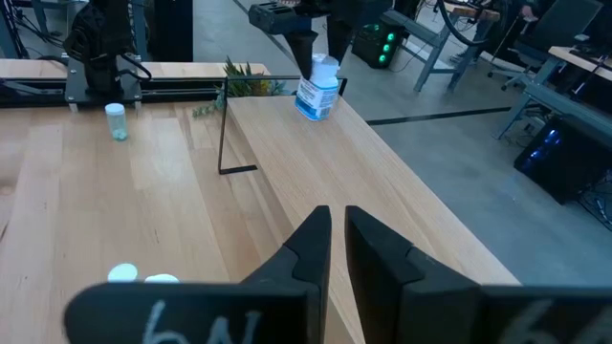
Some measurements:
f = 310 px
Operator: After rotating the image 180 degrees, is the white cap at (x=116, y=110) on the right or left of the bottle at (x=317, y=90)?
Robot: Right.
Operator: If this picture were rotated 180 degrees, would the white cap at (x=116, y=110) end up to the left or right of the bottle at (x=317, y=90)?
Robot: Right.
